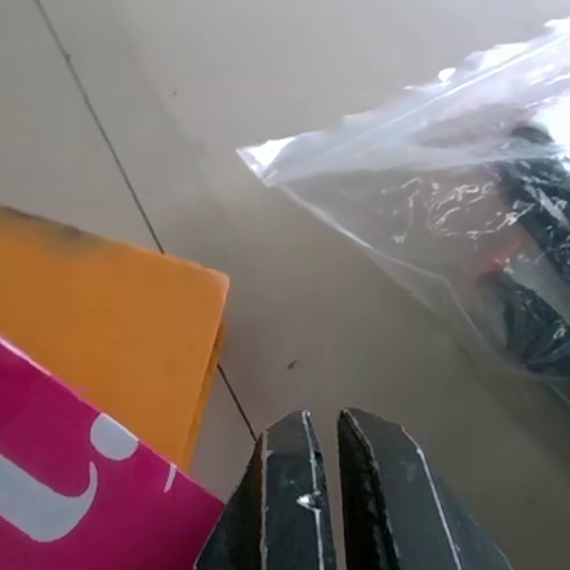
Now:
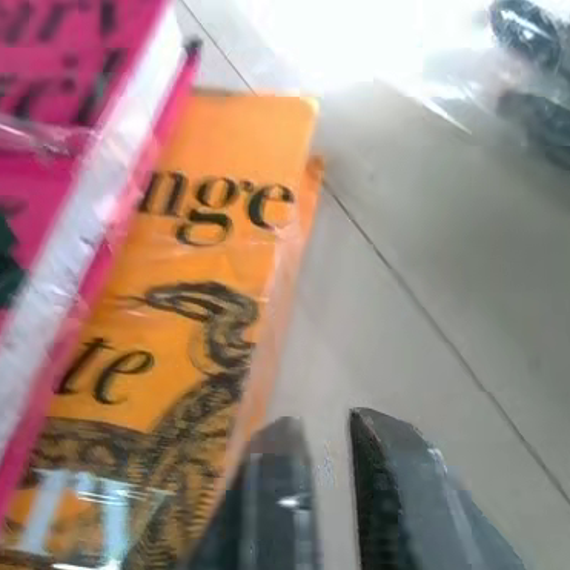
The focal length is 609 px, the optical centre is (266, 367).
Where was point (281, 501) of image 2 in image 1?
on the gripper
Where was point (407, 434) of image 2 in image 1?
on the gripper
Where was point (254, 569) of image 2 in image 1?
on the gripper
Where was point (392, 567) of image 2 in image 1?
on the gripper
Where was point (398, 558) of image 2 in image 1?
on the gripper
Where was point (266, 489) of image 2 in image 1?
on the gripper
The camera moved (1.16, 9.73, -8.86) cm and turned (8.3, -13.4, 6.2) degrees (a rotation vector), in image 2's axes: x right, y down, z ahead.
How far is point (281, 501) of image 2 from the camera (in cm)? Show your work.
Same point in image 1: it moves with the camera, so can't triangulate
Depth by eye ~ 7.1 cm
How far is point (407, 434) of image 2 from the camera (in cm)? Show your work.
Same point in image 1: it moves with the camera, so can't triangulate
Depth by eye ~ 8.4 cm
